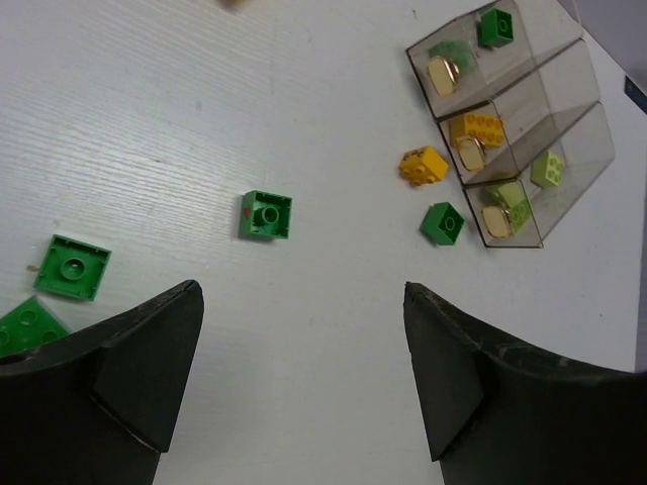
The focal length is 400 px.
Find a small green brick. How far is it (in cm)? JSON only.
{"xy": [443, 222], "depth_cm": 39.5}
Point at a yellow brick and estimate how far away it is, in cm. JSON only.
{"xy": [423, 166], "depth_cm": 36.9}
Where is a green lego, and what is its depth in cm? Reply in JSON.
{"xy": [73, 267], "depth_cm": 23.4}
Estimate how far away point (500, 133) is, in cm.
37.3
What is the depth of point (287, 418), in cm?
32.2
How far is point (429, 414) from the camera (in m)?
0.116
